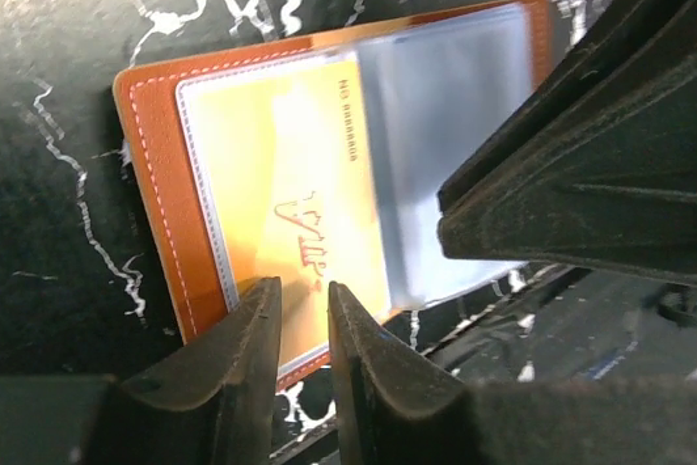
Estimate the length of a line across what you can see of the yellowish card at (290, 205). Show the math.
Physical span: about 9.2 cm
Edges: (265, 66), (318, 352)
Span in the image = sqrt((318 - 265)^2 + (352 - 66)^2) = 291 px
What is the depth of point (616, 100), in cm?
10.6
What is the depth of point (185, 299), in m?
0.147
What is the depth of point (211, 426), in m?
0.060
